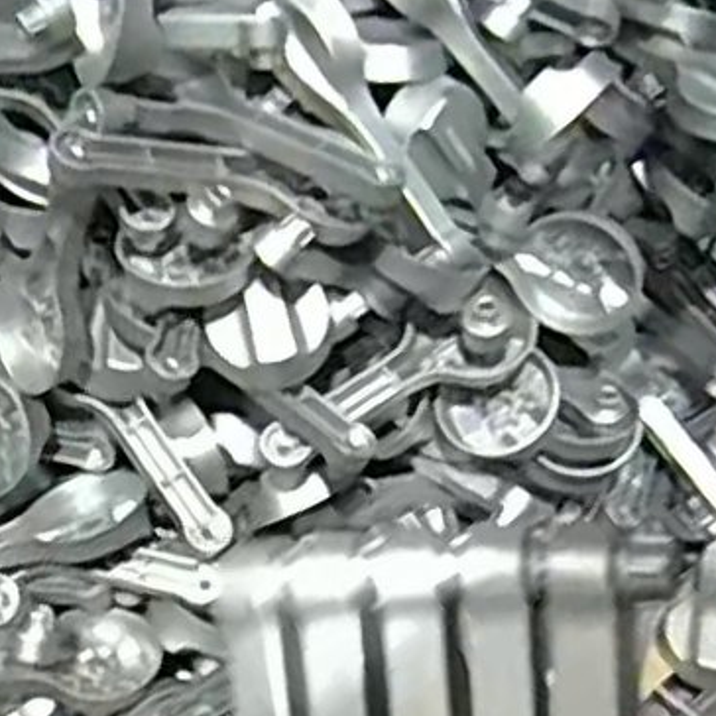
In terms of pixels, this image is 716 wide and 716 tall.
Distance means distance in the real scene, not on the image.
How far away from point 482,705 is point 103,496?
35.8cm

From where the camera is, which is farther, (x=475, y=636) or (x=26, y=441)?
(x=26, y=441)

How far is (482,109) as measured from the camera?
55.2cm

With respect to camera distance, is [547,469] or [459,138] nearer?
[459,138]

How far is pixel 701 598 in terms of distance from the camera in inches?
30.46

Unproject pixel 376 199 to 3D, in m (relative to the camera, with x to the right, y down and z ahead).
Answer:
(0.007, -0.061, 0.475)

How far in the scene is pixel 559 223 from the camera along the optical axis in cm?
55.0

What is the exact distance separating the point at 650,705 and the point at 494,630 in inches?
22.70

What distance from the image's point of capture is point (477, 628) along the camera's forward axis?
234mm

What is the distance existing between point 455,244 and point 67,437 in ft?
0.660

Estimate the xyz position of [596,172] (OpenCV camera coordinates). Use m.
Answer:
(0.126, -0.099, 0.659)

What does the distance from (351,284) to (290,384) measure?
62 millimetres

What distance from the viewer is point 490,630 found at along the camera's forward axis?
233 mm

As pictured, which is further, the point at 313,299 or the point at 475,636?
the point at 313,299

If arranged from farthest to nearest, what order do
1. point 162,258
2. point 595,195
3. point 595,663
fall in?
point 595,195 → point 162,258 → point 595,663

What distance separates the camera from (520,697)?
230 millimetres

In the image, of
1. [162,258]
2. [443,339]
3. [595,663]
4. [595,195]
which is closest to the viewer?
[595,663]

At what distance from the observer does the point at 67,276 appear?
0.497 meters

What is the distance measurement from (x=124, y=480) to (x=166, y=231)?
0.443 feet

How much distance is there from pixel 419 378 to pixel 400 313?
0.031 meters

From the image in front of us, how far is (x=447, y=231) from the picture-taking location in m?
0.521

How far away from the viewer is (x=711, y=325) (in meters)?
0.771

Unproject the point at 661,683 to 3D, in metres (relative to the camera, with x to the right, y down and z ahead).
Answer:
(0.183, 0.197, 0.762)
